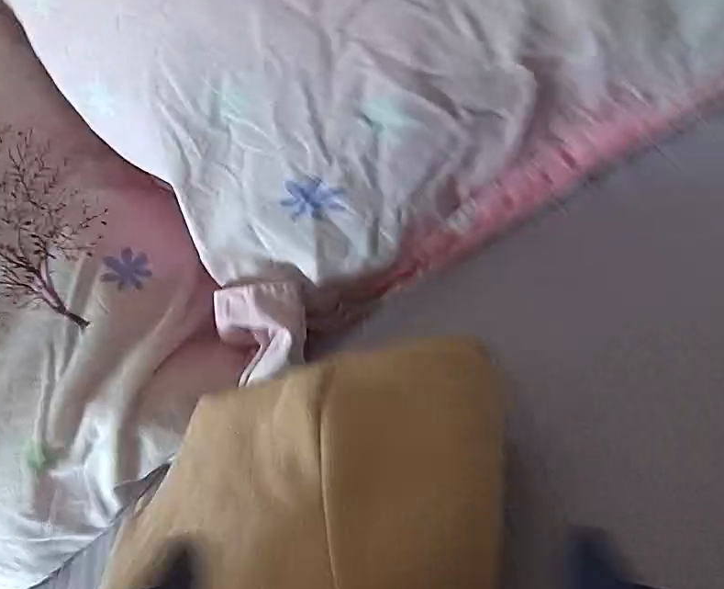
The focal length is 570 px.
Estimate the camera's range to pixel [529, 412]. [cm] 17.6cm, roughly.
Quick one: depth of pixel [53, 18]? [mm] Maybe 198mm.
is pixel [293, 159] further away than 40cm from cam no
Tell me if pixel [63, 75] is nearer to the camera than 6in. no
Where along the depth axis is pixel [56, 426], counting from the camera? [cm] 29.0cm from the camera.
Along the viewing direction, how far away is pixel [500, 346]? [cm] It's roughly 20.3cm from the lens.
